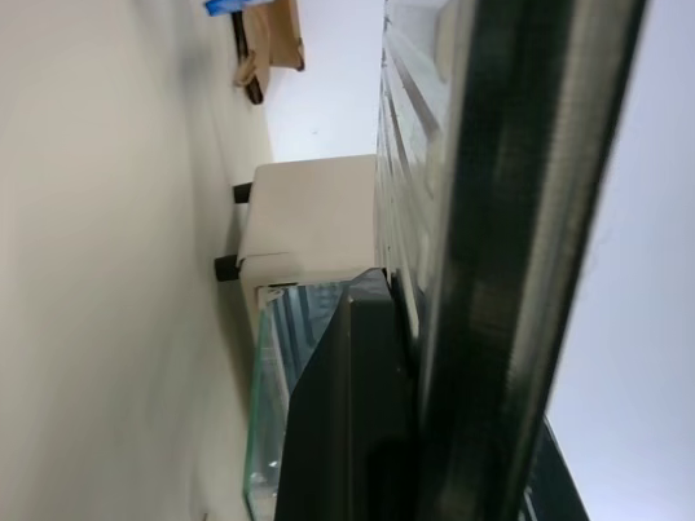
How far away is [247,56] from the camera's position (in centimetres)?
52.6

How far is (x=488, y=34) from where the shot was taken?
0.152 ft

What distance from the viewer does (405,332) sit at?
0.068m

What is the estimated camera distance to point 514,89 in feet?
0.154

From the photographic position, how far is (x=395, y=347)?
6.5 centimetres

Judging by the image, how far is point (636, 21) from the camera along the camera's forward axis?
43mm

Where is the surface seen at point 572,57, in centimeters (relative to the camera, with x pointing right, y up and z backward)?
(2.0, 1.8, -4.5)

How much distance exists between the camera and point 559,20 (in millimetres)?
44

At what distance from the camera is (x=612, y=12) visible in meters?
0.043

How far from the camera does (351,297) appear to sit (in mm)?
75
